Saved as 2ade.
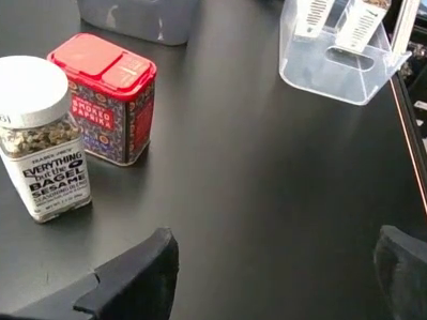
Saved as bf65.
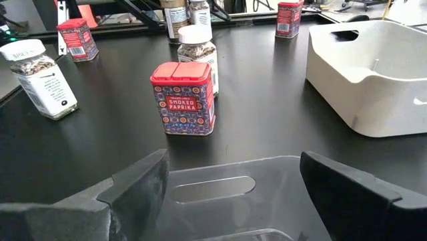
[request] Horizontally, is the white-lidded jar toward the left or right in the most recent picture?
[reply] left
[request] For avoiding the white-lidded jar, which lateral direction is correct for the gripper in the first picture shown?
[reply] right
